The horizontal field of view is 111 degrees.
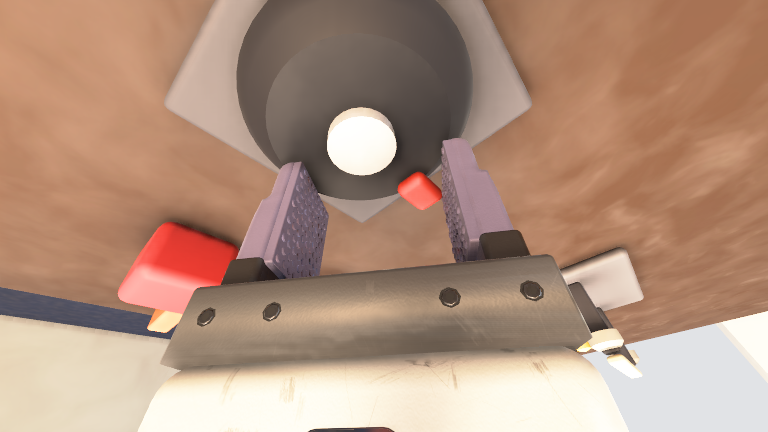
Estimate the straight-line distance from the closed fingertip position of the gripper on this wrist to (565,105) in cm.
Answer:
11.7

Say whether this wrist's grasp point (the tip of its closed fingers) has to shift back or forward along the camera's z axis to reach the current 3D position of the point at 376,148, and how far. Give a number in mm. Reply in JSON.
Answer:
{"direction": "back", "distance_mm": 23}

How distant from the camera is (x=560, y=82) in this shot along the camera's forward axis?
141 mm

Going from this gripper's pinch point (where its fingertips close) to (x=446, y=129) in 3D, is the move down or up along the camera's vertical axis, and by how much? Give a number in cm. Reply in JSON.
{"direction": "up", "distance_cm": 2.1}

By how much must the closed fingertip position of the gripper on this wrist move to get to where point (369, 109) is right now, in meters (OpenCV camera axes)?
(-0.003, -0.025, -0.027)

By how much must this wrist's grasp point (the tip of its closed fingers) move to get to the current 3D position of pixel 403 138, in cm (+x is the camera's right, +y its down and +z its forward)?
(1.1, -1.7, -1.5)

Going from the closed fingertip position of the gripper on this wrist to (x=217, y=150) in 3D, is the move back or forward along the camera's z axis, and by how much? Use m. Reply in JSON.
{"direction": "forward", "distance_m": 0.023}

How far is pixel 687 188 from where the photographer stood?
0.217 m

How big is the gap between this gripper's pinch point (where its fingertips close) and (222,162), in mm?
99

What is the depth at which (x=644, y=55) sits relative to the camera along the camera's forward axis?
0.135m

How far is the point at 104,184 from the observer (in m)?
0.164

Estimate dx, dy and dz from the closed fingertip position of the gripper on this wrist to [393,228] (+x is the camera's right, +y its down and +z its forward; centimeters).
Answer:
(1.1, 2.6, 9.2)

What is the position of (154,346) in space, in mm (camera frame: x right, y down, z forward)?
(-2108, 1199, 2478)

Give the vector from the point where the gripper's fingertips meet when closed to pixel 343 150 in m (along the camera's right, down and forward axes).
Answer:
(-0.013, -0.010, -0.023)

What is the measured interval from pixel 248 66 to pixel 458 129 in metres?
0.089

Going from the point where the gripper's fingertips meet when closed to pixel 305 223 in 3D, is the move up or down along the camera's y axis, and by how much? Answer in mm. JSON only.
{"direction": "down", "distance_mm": 19}

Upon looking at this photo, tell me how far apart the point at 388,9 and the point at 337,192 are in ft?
0.256

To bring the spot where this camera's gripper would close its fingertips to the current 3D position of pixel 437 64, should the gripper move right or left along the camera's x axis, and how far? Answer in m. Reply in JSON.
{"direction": "right", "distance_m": 0.022}

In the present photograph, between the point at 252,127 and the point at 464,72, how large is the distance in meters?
0.091

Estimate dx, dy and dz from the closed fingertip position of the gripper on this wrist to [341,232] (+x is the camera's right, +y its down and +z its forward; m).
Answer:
(-0.032, 0.030, 0.089)
